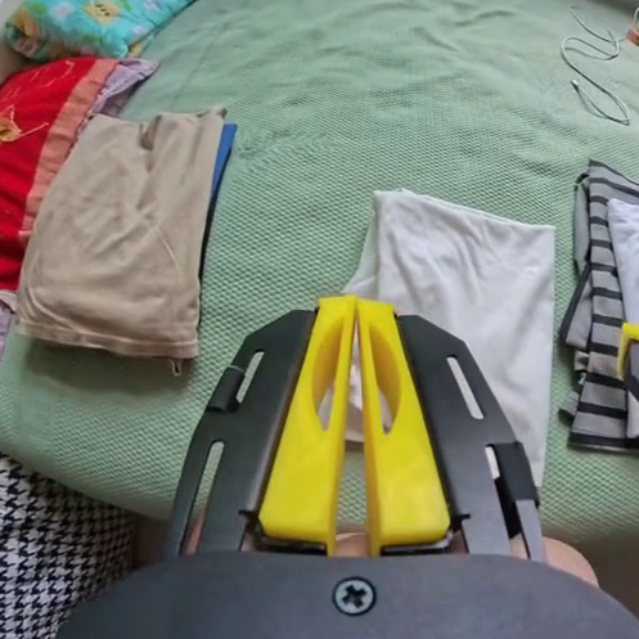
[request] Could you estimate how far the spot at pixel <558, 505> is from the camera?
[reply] approximately 38.5 cm
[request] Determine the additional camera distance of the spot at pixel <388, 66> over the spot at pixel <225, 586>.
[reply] approximately 61.5 cm
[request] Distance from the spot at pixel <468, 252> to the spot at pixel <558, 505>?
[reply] approximately 39.3 cm
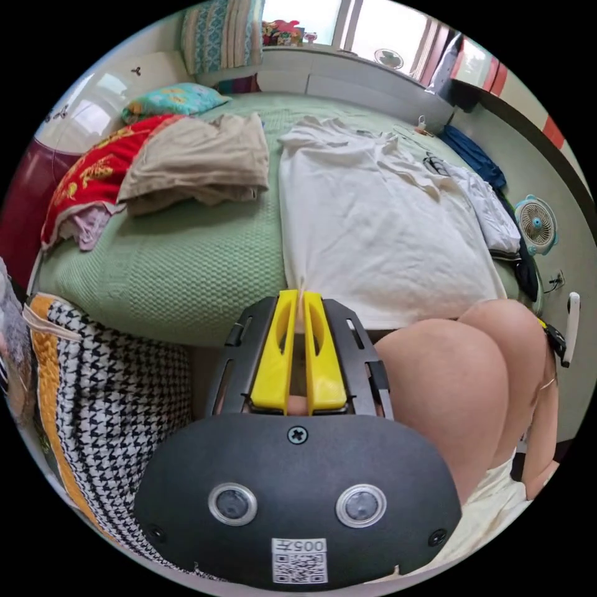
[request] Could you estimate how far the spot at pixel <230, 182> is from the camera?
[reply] approximately 24.0 cm
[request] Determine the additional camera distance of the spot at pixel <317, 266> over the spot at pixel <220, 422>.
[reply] approximately 23.0 cm
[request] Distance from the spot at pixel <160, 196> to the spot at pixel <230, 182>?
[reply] approximately 14.3 cm
